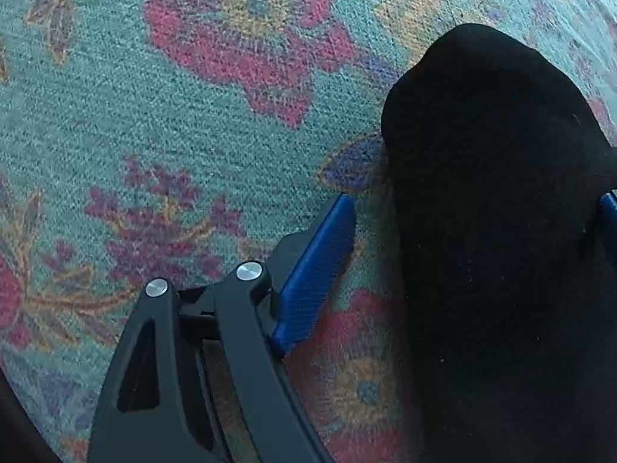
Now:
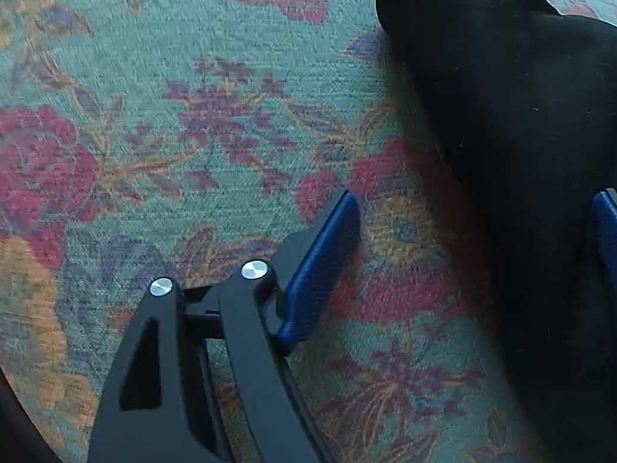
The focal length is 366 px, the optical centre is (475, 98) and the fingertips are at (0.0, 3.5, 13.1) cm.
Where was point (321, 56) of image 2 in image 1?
[290, 179]
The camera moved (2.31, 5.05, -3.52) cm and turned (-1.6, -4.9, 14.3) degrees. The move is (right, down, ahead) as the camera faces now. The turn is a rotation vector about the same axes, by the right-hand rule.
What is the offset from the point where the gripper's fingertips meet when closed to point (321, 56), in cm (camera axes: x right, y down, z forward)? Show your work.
Match in image 1: (290, 179)
Lens distortion: too large to triangulate
Estimated depth: about 14.0 cm
Right of the camera: about -6.3 cm
Down from the camera: about -1.7 cm
From the fingertips = (right, down, depth) - fingertips = (-6.3, -1.7, 14.0) - (0.0, 3.5, 13.1) = (-6.3, -5.2, 0.9) cm
Between the fingers? no
